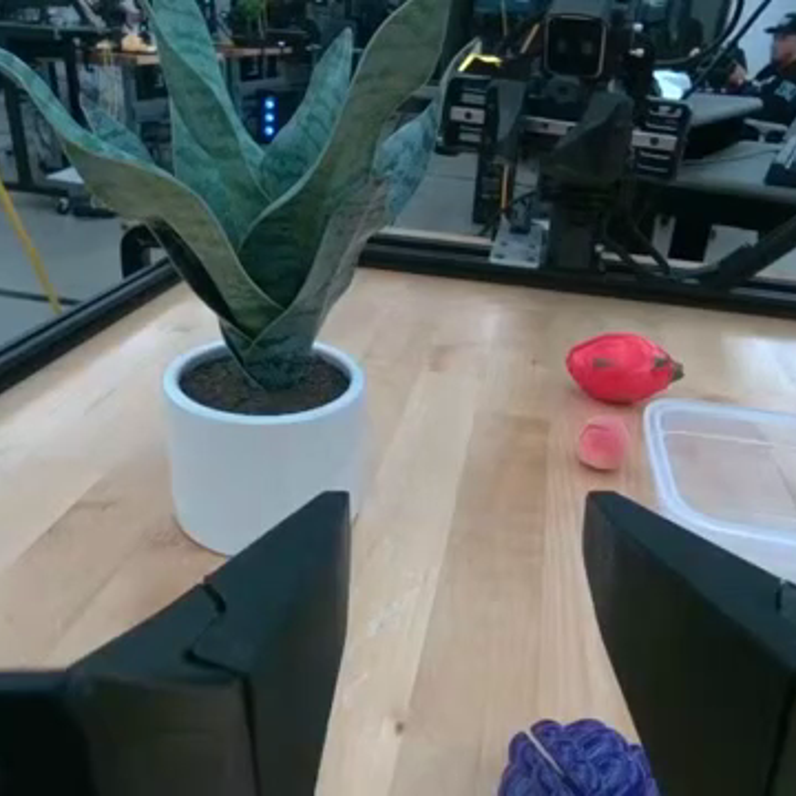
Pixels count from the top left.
Could you work out how far sideways the hand has to go to line up with the white pot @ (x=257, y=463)? (in inches) Use signs: + is right.
=> -3.0
Please estimate the fingertips' distance from the red fruit @ (x=620, y=365). (in inches)
=> 15.6
Along the gripper's pointing direction, how far is the fingertip plane from the white pot? (in inches)
=> 7.3
